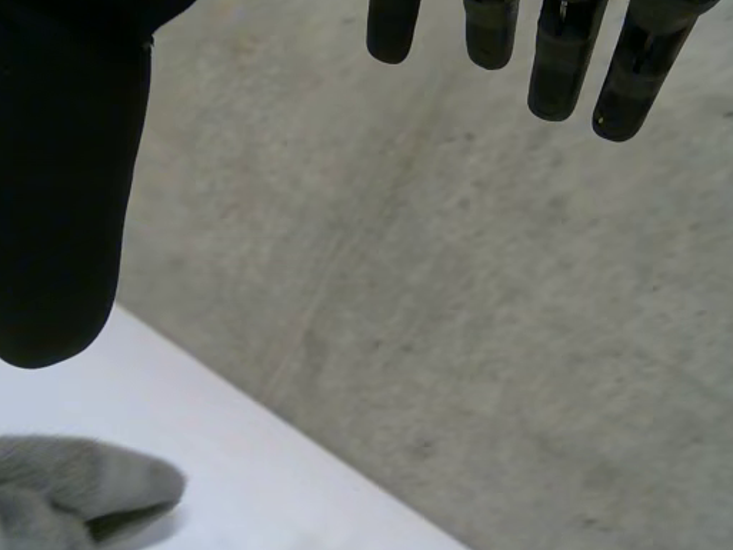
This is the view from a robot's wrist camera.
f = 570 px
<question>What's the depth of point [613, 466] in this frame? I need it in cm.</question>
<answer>Maybe 61.9 cm.</answer>
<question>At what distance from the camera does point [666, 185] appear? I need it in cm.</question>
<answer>I'd say 60.4 cm.</answer>
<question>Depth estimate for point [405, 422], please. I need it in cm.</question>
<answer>Maybe 69.1 cm.</answer>
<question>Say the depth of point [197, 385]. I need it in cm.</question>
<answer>I'd estimate 72.0 cm.</answer>
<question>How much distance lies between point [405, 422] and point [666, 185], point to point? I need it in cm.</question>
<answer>roughly 40.3 cm</answer>
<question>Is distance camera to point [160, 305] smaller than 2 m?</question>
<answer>yep</answer>
